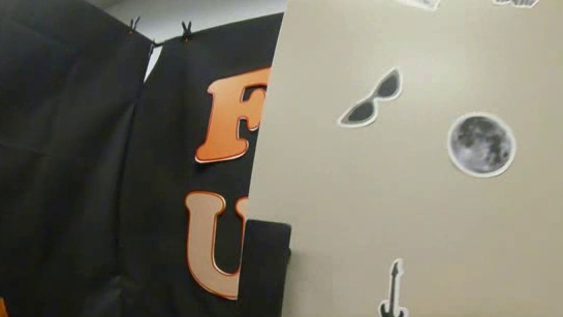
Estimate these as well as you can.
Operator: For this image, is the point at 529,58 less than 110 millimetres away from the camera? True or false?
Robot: False
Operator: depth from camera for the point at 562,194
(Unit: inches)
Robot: Approximately 6.7 inches
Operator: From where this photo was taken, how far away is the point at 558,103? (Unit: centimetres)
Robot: Approximately 18.6 centimetres
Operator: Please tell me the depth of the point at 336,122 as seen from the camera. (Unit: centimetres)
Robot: Approximately 25.3 centimetres
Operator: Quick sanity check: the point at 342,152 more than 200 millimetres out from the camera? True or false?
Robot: True
